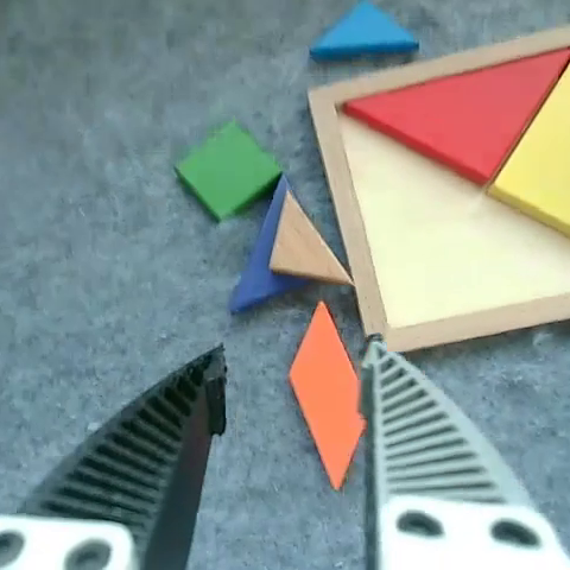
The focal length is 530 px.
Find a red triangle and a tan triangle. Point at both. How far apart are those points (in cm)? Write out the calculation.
Red triangle: pixel (466, 119), depth ≈ 22.2 cm
Tan triangle: pixel (299, 254), depth ≈ 21.3 cm
Difference across the image ≈ 8.9 cm
Depth difference = 22.2 - 21.3 = 0.9 cm
Distance = sqrt(difference across the image^2 + depth difference^2) = sqrt(8.9^2 + 0.9^2) = 8.9 cm
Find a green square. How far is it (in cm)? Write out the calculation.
Location: (228, 171)
Edge pixels: (198, 198), (258, 147)
Apparent size = sqrt((258 - 198)^2 + (198 - 147)^2) = 79 px
Real size ≈ 3.4 cm
Depth = focal length * real size / apparent size = 530 * 3.4 / 79 = 22.8 cm
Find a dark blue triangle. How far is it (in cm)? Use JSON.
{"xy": [260, 284], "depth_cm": 22.2}
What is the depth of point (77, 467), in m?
0.090
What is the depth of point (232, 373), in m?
0.227
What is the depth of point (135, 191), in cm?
24.7
